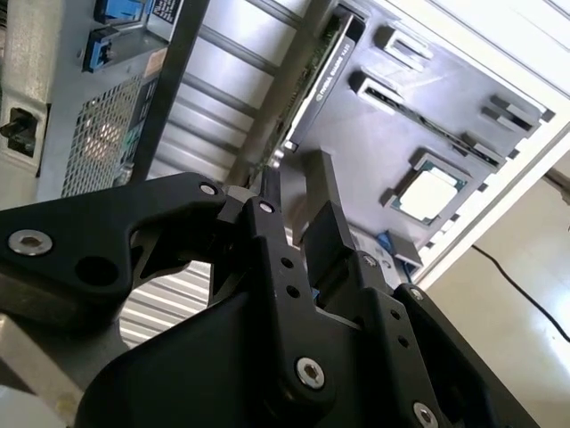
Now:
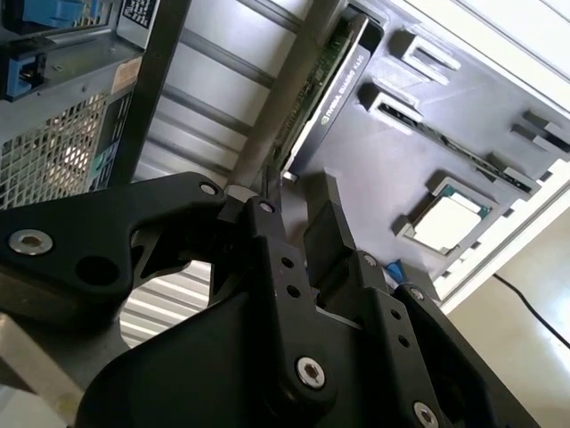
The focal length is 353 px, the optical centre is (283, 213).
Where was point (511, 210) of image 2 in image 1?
[485, 185]
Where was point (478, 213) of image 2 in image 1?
[455, 186]
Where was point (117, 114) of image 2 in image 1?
[145, 96]
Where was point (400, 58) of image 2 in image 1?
[383, 49]
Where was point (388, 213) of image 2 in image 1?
[377, 187]
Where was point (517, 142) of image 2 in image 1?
[486, 123]
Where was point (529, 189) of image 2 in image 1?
[497, 163]
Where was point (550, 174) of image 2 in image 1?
[518, 152]
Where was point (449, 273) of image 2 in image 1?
[432, 244]
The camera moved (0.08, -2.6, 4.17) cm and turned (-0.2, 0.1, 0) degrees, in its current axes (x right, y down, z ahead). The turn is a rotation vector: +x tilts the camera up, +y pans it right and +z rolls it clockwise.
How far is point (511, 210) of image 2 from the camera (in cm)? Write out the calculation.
Match in image 1: (485, 185)
Lens distortion: small
Corrected for the turn = (485, 185) rotated by (0.2, -0.1, 0) degrees = (484, 184)
Disparity in x = 484 − 511 = -27 px
Pixels from centre = 484 − 283 = 201 px
Depth = (focal length × move right − pixels from centre × move ahead) / disparity = (353 × 0.08 − 201 × 4.17) / (-27) = (28.24 − 838.17) / (-27) = -809.93 / (-27) = 30.0 cm
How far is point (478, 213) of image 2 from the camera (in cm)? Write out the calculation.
Match in image 1: (455, 186)
Lens distortion: small
Corrected for the turn = (455, 186) rotated by (0.2, -0.1, 0) degrees = (454, 185)
Disparity in y = 185 − 213 = -28 px
Pixels from centre = 185 − 213 = -28 px
Depth = (focal length × move down − pixels from centre × move ahead) / disparity = (353 × (-2.6) − (-28) × 4.17) / (-28) = (-917.8 − (-116.76)) / (-28) = -801.04 / (-28) = 28.6 cm
